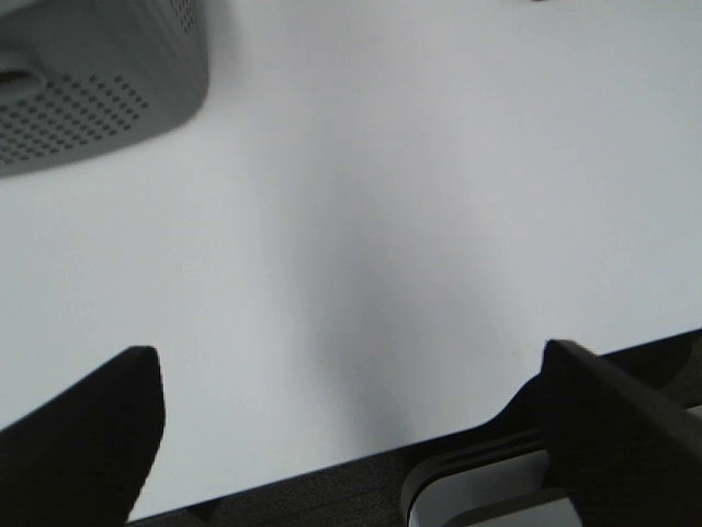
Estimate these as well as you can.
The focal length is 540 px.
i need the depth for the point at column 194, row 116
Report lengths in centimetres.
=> 42.1 cm
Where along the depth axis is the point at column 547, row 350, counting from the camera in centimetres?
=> 12.0 cm
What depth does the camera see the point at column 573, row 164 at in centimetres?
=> 40.9 cm
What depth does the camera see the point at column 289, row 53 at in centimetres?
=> 43.0 cm
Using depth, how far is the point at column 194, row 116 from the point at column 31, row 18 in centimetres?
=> 18.4 cm
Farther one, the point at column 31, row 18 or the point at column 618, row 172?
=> the point at column 618, row 172
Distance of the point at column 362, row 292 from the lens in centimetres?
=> 39.4 cm
